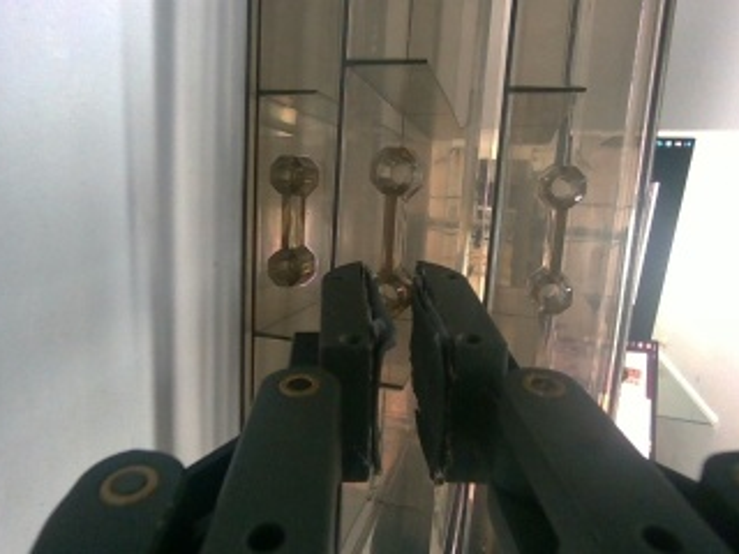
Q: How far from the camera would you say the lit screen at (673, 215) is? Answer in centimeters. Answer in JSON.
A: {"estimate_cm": 209.6}
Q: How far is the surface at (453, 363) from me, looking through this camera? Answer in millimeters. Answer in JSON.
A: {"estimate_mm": 76}
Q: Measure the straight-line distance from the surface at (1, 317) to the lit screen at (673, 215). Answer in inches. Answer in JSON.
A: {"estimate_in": 95.0}
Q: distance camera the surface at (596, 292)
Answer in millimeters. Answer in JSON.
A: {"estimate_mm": 111}
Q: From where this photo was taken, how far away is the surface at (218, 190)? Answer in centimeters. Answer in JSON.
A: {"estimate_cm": 13.4}
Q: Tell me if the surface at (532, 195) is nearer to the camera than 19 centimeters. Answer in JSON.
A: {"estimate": true}
